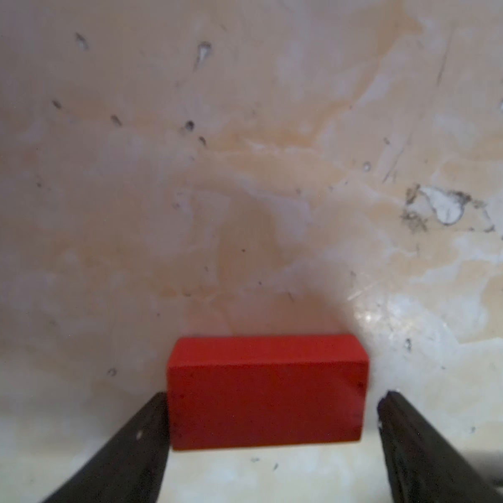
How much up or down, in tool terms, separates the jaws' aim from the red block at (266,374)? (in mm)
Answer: It's 19 mm up.
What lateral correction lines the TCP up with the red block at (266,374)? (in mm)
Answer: Something like 3 mm to the left.
